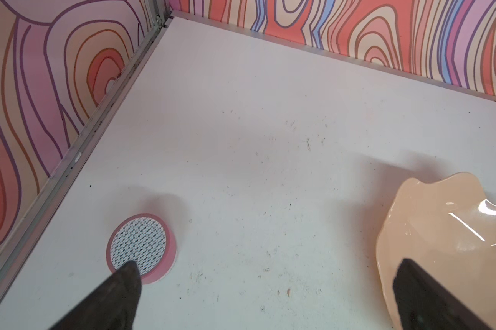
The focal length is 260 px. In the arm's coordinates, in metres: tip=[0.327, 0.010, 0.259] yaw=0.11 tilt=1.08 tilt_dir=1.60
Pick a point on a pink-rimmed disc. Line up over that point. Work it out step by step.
Pink-rimmed disc: pixel (142, 242)
Where the gripper would land: (230, 308)
Gap right in the image ≈ -0.098 m
Gap up in the image ≈ 0.053 m
Image right, in the arm's axes = (cos(yaw), sin(yaw)) = (cos(0.11), sin(0.11)) = (0.994, 0.110)
Image up, in the arm's axes = (-sin(yaw), cos(yaw)) = (-0.110, 0.994)
Move = gap right × image right + gap up × image up = -0.098 × (0.994, 0.110) + 0.053 × (-0.110, 0.994) = (-0.103, 0.042) m
New position = tip + move = (0.327, 0.010) + (-0.103, 0.042) = (0.224, 0.052) m
Length of the move = √((-0.103)² + 0.042²) = 0.111 m
Lined up to begin with (within 0.02 m)? 0.111 ≥ 0.02, so no
